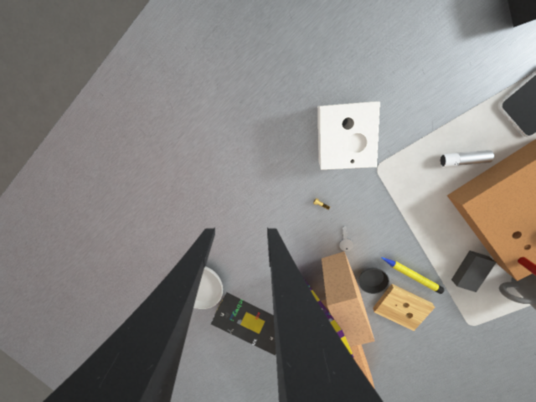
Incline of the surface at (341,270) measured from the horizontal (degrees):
90
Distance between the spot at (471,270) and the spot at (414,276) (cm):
9.5
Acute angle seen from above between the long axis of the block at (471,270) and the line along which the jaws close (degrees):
75
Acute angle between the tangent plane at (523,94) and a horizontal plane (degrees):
0
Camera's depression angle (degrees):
69
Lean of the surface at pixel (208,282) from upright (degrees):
90
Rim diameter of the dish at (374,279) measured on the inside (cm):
5.5
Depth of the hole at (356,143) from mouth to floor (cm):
0.6
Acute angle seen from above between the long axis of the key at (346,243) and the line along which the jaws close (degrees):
64
